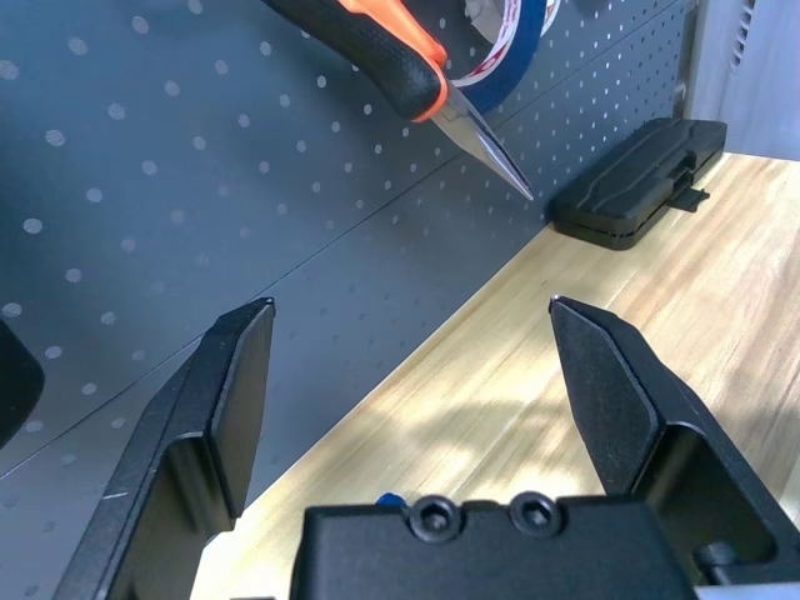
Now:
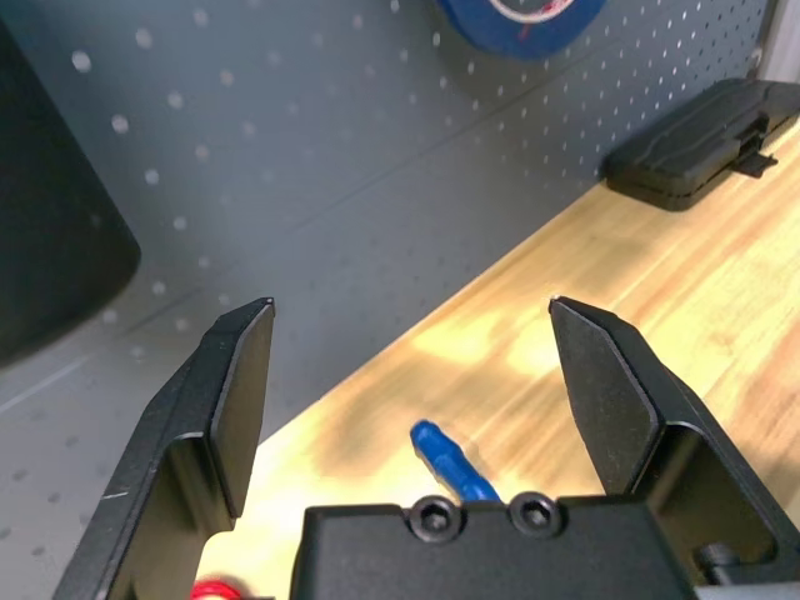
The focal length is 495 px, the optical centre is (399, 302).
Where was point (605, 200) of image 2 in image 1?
[553, 244]
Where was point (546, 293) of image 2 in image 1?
[504, 342]
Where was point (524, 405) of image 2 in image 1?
[490, 463]
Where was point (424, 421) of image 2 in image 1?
[388, 494]
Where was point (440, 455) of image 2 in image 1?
hidden
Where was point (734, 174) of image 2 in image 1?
[671, 210]
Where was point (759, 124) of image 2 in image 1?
[688, 161]
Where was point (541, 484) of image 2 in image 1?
hidden
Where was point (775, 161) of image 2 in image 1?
[707, 195]
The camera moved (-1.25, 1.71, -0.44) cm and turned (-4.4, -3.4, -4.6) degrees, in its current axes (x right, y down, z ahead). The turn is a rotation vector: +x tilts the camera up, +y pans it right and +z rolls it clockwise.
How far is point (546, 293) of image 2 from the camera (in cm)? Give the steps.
Same point in image 1: (504, 342)
Lens distortion: small
Corrected for the turn = (504, 342) rotated by (4.4, 3.4, 4.6) degrees = (533, 314)
Shift in y = 314 - 293 = 21 px
Pixels from centre = 314 - 302 = 12 px
Depth = (focal length * move down - pixels from centre * move ahead) / shift = (495 * 1.71 - 12 * (-0.44)) / 21 = (846.45 - (-5.28)) / 21 = 851.73 / 21 = 40.6 cm
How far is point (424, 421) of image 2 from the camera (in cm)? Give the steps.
Same point in image 1: (388, 494)
Lens distortion: small
Corrected for the turn = (388, 494) rotated by (4.4, 3.4, 4.6) degrees = (404, 451)
Shift in y = 451 - 421 = 30 px
Pixels from centre = 451 - 302 = 149 px
Depth = (focal length * move down - pixels from centre * move ahead) / shift = (495 * 1.71 - 149 * (-0.44)) / 30 = (846.45 - (-65.56)) / 30 = 912.01 / 30 = 30.4 cm
